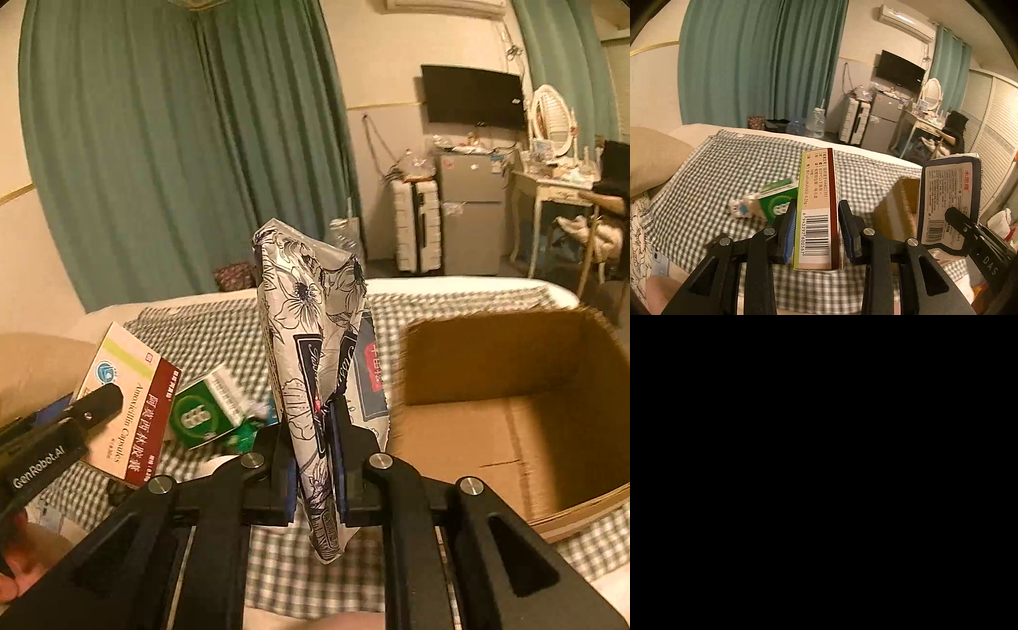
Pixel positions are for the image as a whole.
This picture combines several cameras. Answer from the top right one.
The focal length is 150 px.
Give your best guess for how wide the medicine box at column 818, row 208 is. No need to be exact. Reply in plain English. The medicine box at column 818, row 208 measures 1 inch across.
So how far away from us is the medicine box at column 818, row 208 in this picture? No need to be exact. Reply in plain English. The medicine box at column 818, row 208 sits 4 inches from the camera.
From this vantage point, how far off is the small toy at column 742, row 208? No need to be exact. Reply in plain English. The small toy at column 742, row 208 lies at roughly 13 inches from the camera.
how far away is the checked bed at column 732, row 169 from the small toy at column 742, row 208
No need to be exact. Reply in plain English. Between the small toy at column 742, row 208 and the checked bed at column 732, row 169, the distance is 8 inches.
